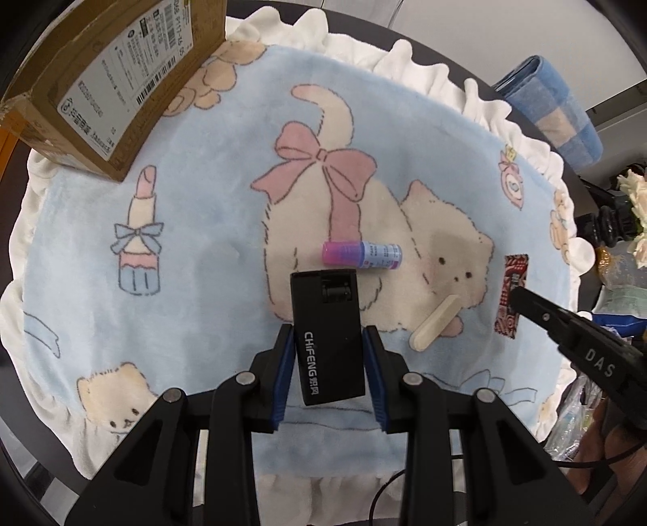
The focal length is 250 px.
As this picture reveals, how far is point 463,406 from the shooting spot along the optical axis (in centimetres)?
6.5

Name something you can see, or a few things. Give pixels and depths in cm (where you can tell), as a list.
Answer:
- blue cat-print blanket [202, 263]: 15.4 cm
- folded blue checked cloth [553, 109]
- beige stick [434, 322]: 18.6 cm
- pink-and-blue tube [361, 254]: 16.8 cm
- black lighter [325, 324]: 11.4 cm
- cardboard box [109, 81]

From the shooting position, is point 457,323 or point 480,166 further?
point 480,166

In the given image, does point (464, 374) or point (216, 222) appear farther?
point (464, 374)

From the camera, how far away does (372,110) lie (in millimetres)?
204

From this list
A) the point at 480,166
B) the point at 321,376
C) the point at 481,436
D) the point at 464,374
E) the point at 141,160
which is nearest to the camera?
the point at 481,436

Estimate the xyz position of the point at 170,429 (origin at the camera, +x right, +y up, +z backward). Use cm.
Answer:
(-4.5, -4.6, -4.9)

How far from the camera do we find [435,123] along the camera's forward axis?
22.3 centimetres

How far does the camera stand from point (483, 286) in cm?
21.4

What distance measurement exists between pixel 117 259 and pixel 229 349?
10.9 centimetres

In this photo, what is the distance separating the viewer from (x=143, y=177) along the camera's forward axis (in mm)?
143

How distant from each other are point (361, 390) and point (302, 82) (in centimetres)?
25.3

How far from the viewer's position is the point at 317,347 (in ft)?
0.37

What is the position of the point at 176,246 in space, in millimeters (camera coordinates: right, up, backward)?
(-106, 15, -149)

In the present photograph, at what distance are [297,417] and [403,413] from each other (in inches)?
4.81

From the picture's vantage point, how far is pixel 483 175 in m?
0.23

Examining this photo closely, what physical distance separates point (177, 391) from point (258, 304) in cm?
9.8

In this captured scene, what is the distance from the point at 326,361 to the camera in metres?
0.11
